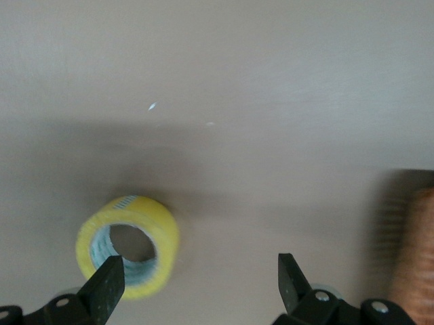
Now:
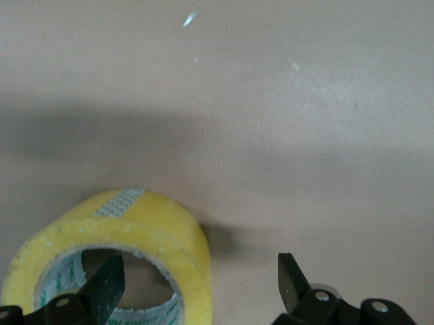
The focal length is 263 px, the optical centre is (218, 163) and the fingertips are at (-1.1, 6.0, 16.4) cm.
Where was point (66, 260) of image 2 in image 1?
[101, 231]
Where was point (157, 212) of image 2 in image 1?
[143, 206]
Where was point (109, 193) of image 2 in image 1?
[118, 198]
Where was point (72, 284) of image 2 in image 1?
[105, 247]
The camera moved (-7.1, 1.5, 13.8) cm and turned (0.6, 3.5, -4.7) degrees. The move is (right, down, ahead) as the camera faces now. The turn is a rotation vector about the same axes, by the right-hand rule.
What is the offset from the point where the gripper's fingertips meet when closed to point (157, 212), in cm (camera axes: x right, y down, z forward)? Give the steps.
Same point in image 1: (143, 206)
Lens distortion: small, but the point shifts too little to triangulate reliably
Depth by eye ≈ 14.4 cm
Right of the camera = (x - centre x) × depth / focal length = (157 - 218) × 14.4 / 263 = -3.3 cm
Down from the camera = (y - centre y) × depth / focal length = (212 - 163) × 14.4 / 263 = 2.7 cm
Offset = (right, down, depth) - fingertips = (-3.3, 2.7, 14.4) - (-1.1, 6.0, 16.4) = (-2.2, -3.3, -2.0) cm
Would closing now pinch that exact spot? no
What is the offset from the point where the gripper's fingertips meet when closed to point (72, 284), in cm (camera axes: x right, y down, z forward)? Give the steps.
Same point in image 1: (105, 247)
Lens distortion: small
Without the rotation = (105, 247) rotated by (-0.6, -3.5, 4.7) degrees = (78, 242)
Disparity in y = 242 - 284 = -42 px
Pixels from centre = 242 - 163 = 79 px
Depth = (focal length × move down - pixels from centre × move ahead) / disparity = (263 × 1.5 - 79 × 13.8) / (-42) = (394.5 - 1090.2) / (-42) = -695.7 / (-42) = 16.6 cm
Right of the camera ≈ -9.4 cm
Down from the camera ≈ 7.8 cm
Offset = (right, down, depth) - fingertips = (-9.4, 7.8, 16.6) - (-1.1, 6.0, 16.4) = (-8.3, 1.8, 0.2) cm
Would closing now pinch that exact spot? no
